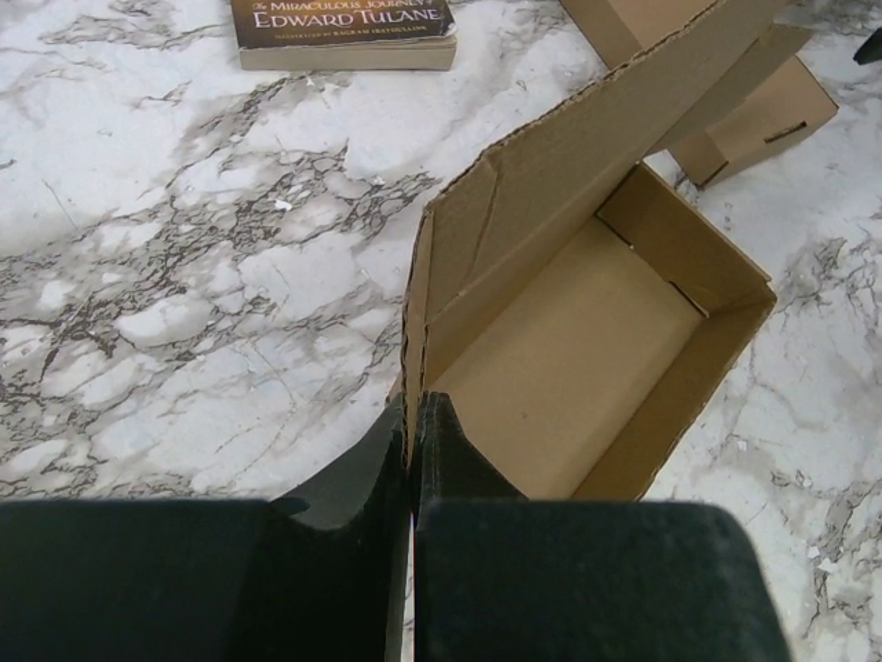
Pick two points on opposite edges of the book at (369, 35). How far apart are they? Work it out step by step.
True size ~ 12.5 cm
Endpoints: (237, 35), (455, 35)
Apparent size = 455 - 237 = 218 px
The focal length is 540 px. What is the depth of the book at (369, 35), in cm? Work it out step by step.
Depth = focal length * true size / apparent size = 540 * 12.5 / 218 = 31.0 cm
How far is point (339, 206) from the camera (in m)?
0.29
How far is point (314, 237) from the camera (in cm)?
28.3
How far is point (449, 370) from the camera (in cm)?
27.3
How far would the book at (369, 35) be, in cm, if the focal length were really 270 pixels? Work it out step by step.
Depth = focal length * true size / apparent size = 270 * 12.5 / 218 = 15.5 cm
